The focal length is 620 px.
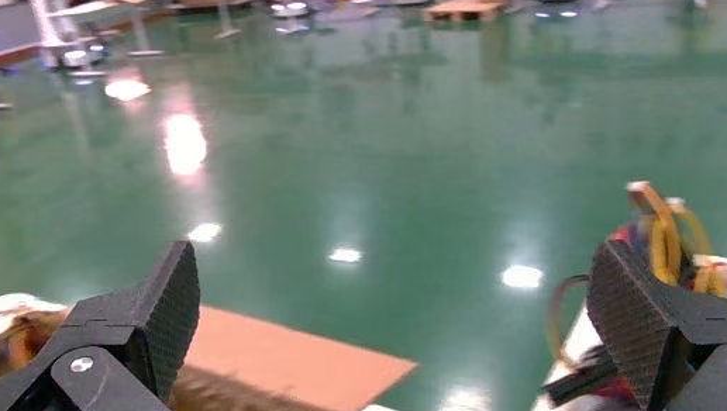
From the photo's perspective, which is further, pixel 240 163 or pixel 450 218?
pixel 240 163

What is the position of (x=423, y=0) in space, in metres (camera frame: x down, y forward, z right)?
(-2.717, 8.255, 0.788)

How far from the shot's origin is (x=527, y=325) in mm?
1982

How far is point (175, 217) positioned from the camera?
2.944 meters

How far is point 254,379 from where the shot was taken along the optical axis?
1.693ft

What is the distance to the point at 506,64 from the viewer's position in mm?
5240

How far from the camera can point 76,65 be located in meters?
6.445

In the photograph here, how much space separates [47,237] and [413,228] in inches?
67.45

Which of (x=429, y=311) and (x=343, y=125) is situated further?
(x=343, y=125)

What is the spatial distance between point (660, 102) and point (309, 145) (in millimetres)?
2265

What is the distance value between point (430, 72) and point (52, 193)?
309.3cm

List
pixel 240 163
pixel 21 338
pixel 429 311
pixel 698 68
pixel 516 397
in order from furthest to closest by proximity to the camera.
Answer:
pixel 698 68
pixel 240 163
pixel 429 311
pixel 516 397
pixel 21 338

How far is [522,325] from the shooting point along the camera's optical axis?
1984 millimetres

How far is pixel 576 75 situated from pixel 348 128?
1974 mm

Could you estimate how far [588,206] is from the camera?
8.970 feet

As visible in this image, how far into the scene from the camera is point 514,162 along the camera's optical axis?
324.7cm

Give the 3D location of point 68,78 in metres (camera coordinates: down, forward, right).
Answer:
(-1.266, 6.054, -2.933)

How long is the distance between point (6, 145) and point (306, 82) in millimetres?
2304

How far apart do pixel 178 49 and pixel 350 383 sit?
23.148ft

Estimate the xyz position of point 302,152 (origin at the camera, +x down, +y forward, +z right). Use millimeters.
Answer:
(-307, 3604, -361)

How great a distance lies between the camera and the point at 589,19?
6.630 meters

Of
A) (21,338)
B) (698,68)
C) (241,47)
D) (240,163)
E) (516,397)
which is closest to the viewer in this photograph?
(21,338)

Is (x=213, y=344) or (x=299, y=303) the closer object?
(x=213, y=344)
